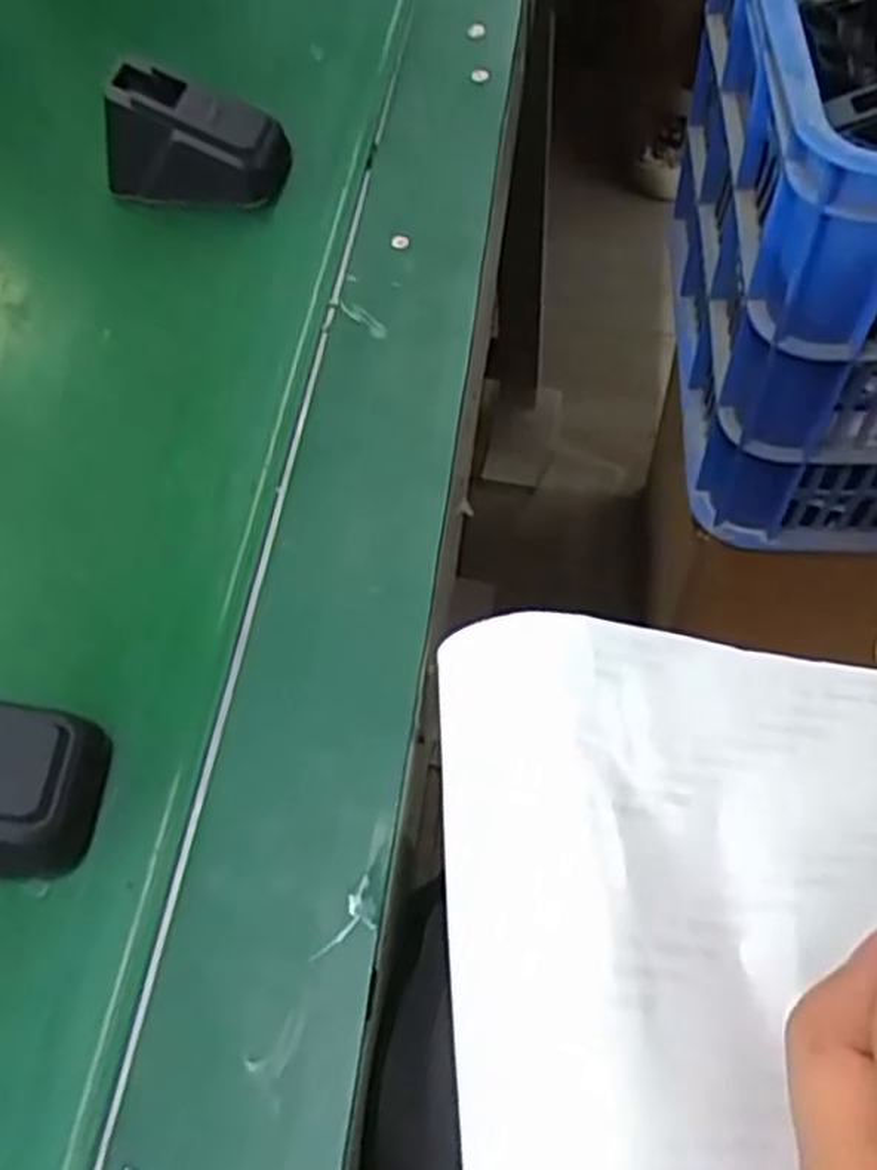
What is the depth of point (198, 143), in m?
0.352
